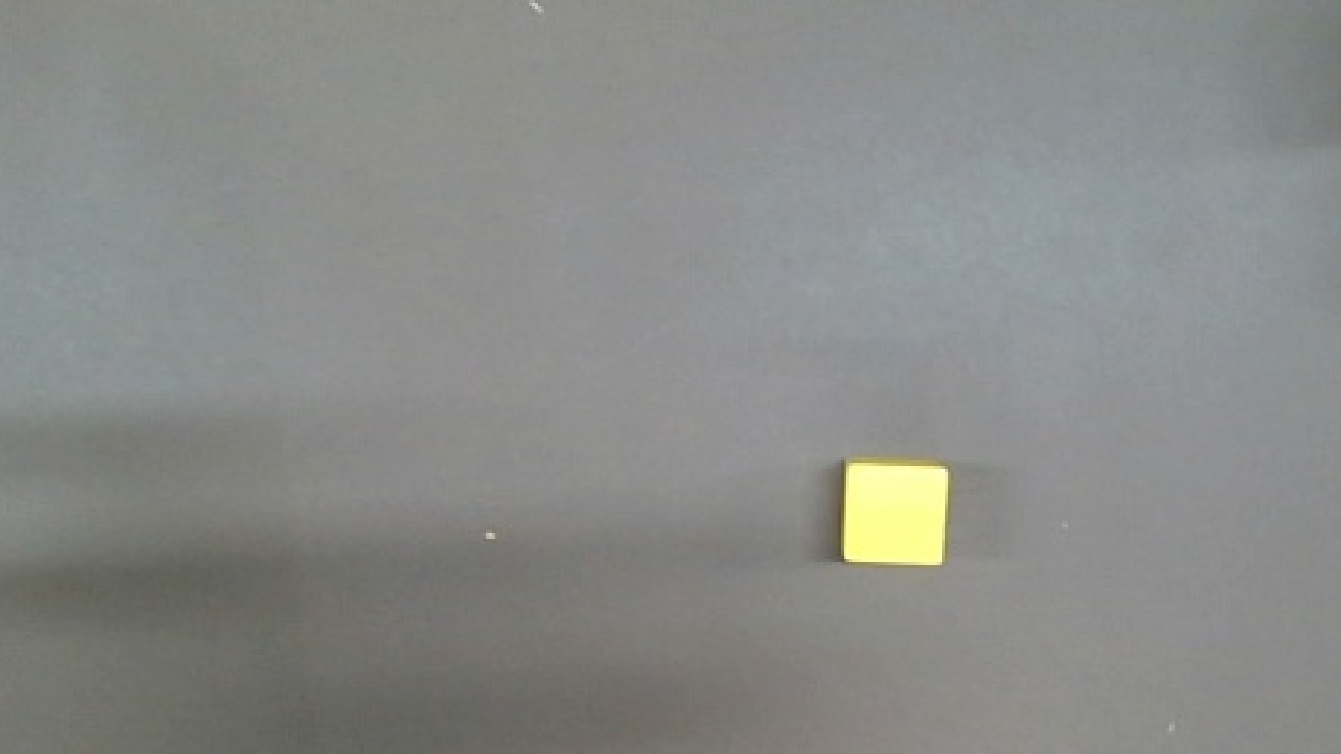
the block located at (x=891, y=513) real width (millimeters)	55
